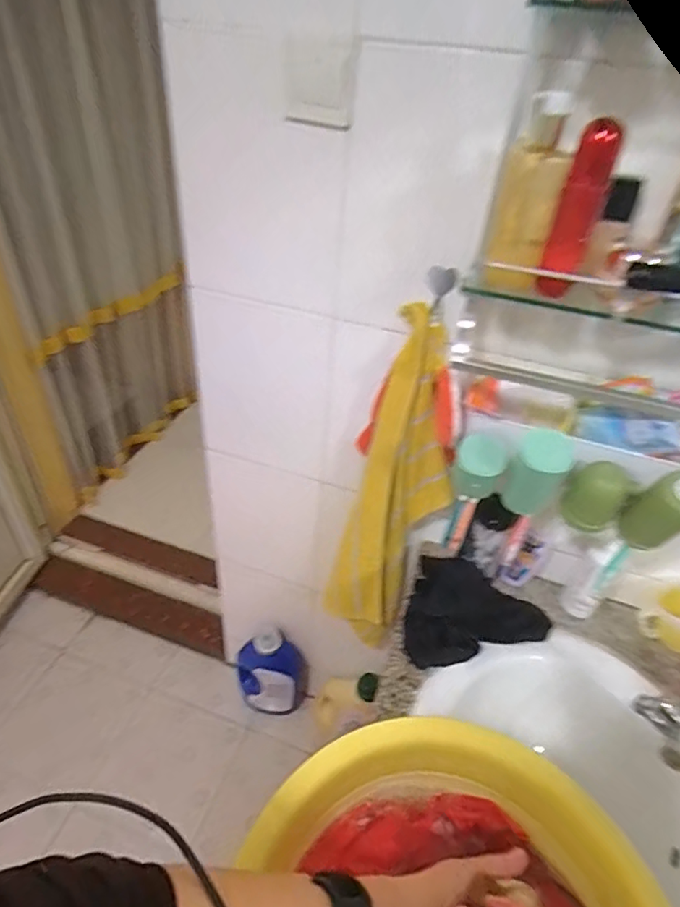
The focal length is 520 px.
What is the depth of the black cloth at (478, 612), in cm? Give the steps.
Endpoints: (403, 623), (552, 623)
True size ≈ 23.6 cm
Size in the image = 552 - 403 = 149 px
Distance from the camera = focal length * true size / size in the image = 520 * 23.6 / 149 = 82.4 cm
